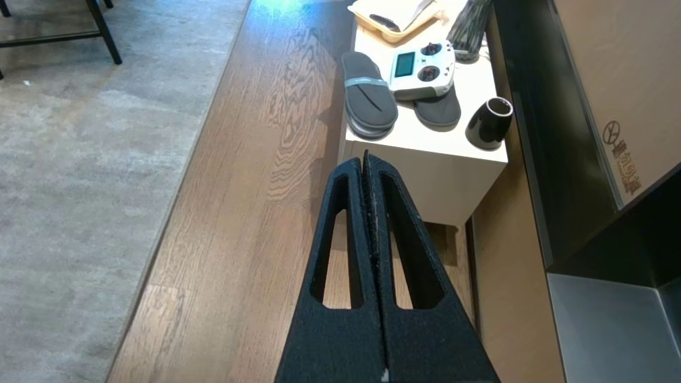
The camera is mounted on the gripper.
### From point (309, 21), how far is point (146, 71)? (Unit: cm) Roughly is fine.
~73 centimeters

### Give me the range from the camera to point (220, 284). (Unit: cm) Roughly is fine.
That's 117 centimeters.

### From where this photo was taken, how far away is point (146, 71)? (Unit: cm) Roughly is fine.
158 centimeters from the camera.

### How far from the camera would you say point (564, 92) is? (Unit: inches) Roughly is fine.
The camera is 37 inches from point (564, 92).

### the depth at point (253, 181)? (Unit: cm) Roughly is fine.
137 centimeters or so.

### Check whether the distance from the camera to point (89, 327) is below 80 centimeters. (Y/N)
N.

